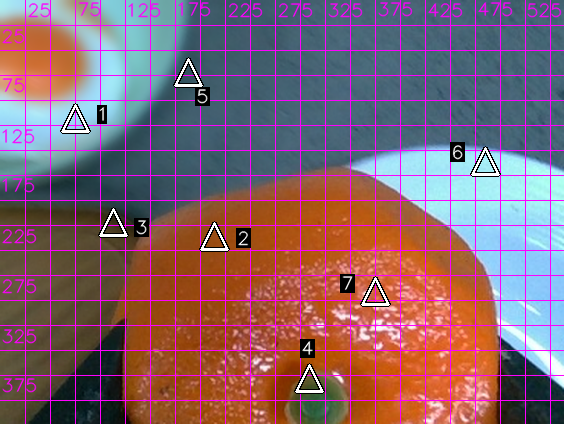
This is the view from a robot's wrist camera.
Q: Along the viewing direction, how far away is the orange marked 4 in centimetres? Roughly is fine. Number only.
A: 8
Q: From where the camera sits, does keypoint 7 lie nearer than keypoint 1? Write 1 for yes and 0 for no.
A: 1
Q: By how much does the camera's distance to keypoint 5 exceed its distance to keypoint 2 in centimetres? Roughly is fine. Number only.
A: 18
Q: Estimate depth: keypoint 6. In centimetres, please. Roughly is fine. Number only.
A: 25
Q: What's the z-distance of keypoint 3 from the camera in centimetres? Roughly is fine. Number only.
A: 23
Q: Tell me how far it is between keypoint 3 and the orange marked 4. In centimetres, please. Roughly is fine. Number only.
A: 17
